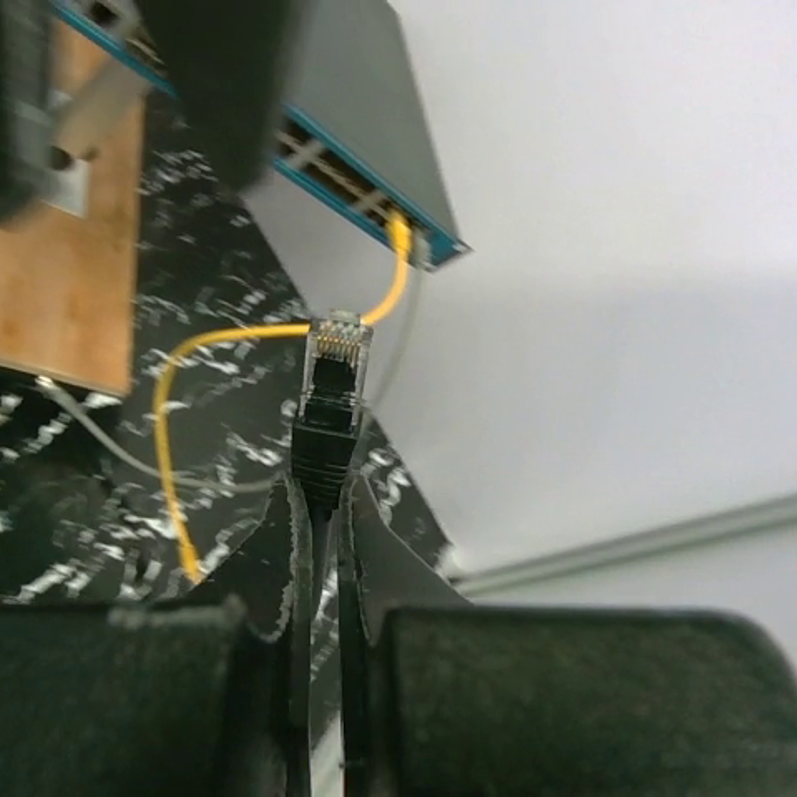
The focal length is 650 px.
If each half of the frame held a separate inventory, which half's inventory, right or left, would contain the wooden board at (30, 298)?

left

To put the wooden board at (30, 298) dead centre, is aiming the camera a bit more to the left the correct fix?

yes

